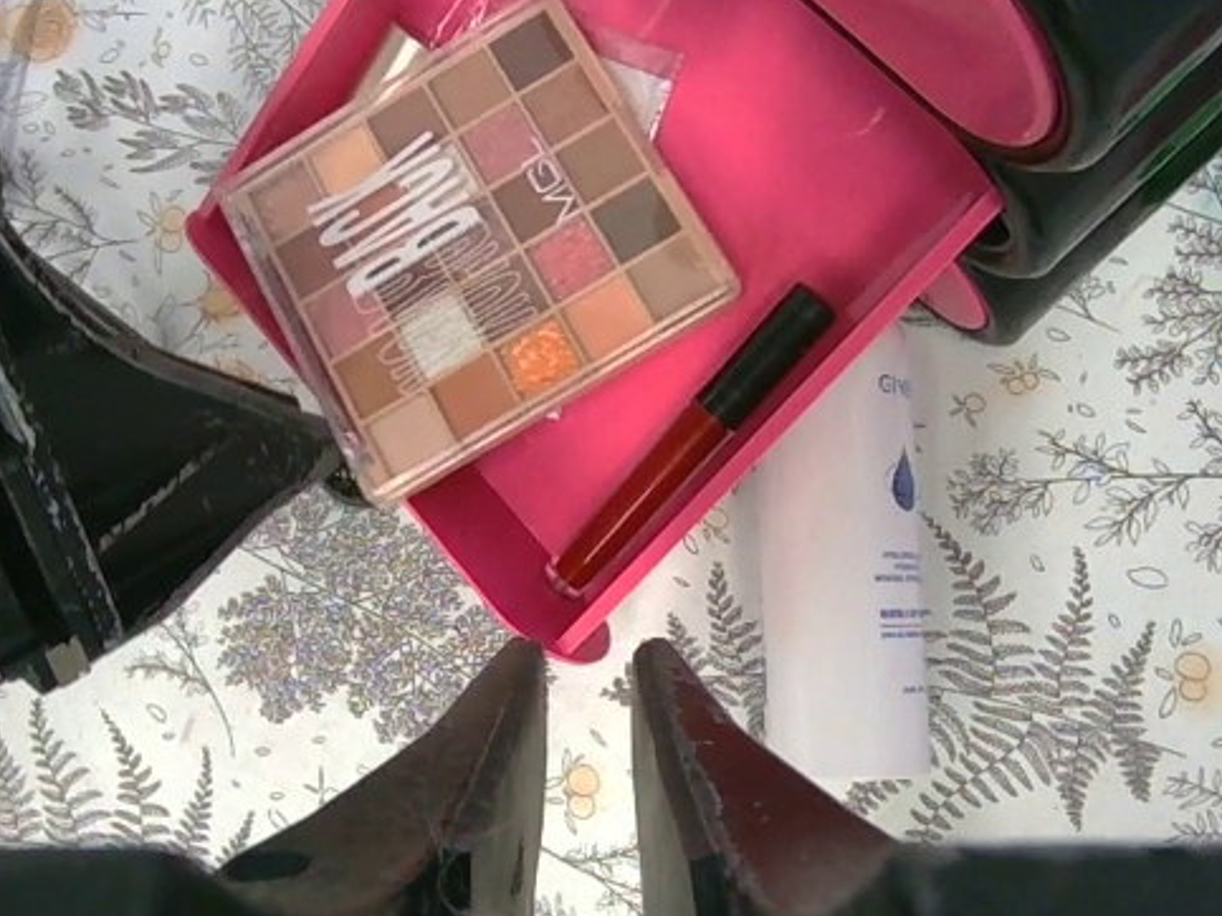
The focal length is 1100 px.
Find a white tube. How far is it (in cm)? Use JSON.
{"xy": [846, 616], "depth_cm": 28.7}
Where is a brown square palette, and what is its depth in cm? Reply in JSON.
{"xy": [481, 249], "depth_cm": 28.0}
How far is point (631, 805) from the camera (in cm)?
33.7
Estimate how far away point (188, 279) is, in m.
0.40
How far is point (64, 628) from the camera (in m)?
0.21
